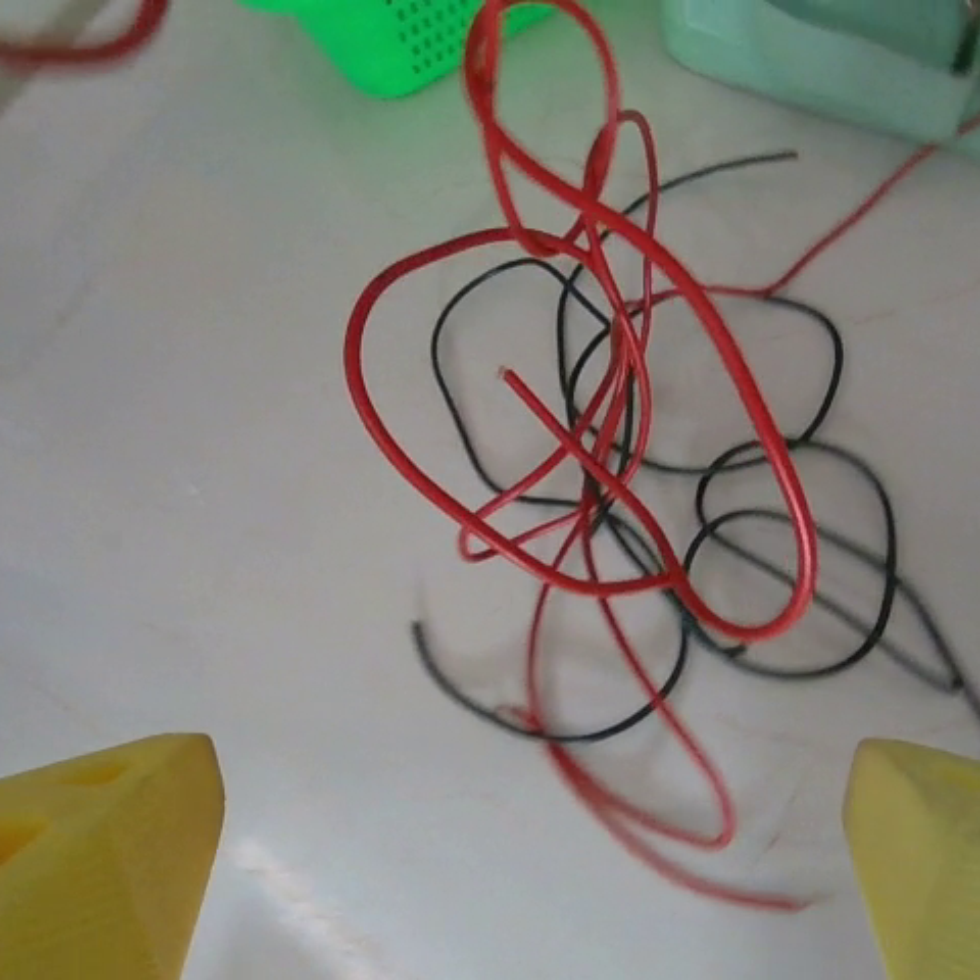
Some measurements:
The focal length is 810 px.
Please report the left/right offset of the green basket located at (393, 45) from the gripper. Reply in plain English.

Roughly 7.3 cm left for the green basket located at (393, 45).

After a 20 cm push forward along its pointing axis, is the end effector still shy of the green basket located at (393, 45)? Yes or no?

yes

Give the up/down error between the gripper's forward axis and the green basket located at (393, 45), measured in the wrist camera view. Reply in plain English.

Around 9.2 cm up, I think.

